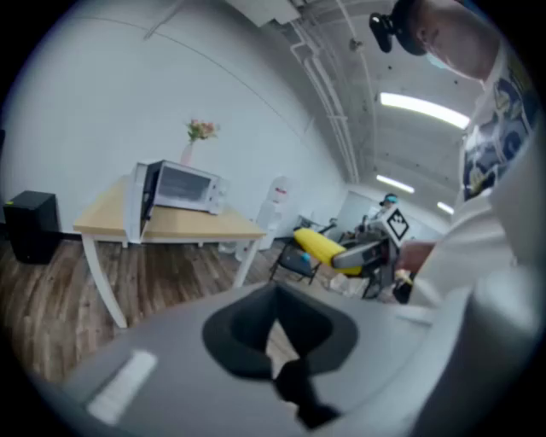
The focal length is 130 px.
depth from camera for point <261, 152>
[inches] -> 70.7 inches
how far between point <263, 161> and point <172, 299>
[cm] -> 201.8 centimeters
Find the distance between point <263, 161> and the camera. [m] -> 1.903 meters
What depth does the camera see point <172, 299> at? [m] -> 0.783 meters
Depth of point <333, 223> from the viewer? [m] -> 2.805 meters
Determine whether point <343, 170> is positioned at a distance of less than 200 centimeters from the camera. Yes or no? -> no
